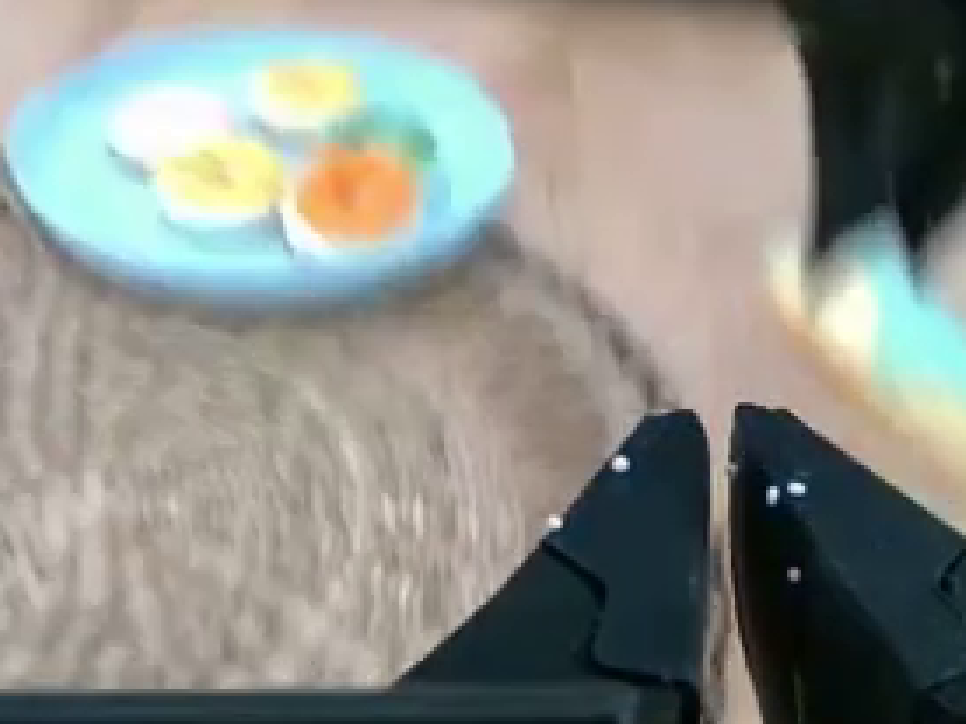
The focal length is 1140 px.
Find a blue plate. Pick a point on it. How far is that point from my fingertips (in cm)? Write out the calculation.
Where the fingertips would meet: at (705, 437), depth ~ 11.0 cm
Blue plate: at (236, 267), depth ~ 37.8 cm
Ahead = object depth - fingertip depth = 37.8 - 11.0 = 26.8 cm
Right of the fingertips ~ -13.2 cm
Down from the fingertips ~ -1.0 cm
Straight-line distance = sqrt(ahead**2 + right**2 + down**2) = sqrt(26.8**2 + (-13.2)**2 + (-1.0)**2) = 29.9 cm
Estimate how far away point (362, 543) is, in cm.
32.2
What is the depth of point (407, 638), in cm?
30.1
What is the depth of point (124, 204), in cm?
40.7
